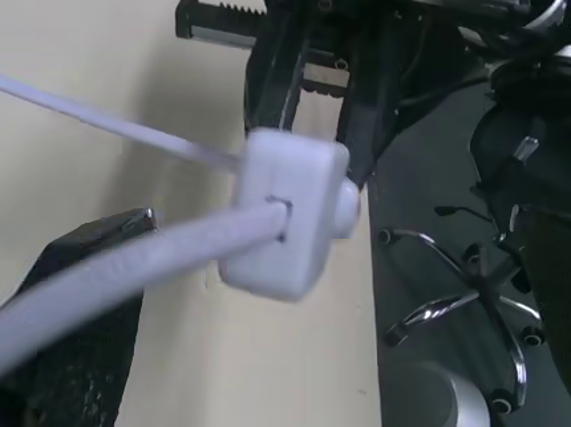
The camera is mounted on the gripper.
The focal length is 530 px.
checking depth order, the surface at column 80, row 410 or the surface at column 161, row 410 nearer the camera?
The surface at column 80, row 410.
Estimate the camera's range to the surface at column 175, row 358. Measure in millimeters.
217 mm.
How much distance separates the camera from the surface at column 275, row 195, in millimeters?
82 mm.
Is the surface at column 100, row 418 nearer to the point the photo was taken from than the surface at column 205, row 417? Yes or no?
Yes.
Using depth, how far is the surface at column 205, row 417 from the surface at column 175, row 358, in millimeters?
26 mm.
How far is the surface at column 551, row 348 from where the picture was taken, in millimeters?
88 mm.
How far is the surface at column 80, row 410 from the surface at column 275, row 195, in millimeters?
40 mm.
